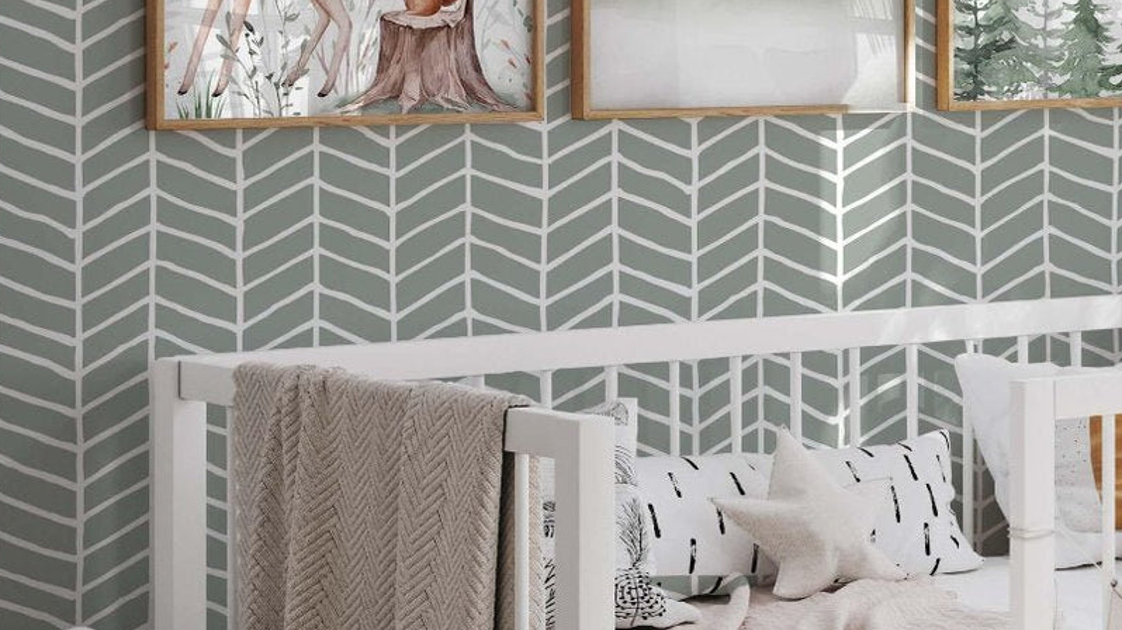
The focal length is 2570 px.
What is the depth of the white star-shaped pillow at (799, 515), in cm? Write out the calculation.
Opposite edges: (784, 429), (881, 580)
True size ≈ 21.8 cm
Size in pixels = √((881 − 784)² + (580 − 429)²) = 179 px
Distance = focal length × true size / size in pixels = 2570 × 21.8 / 179 = 313.0 cm
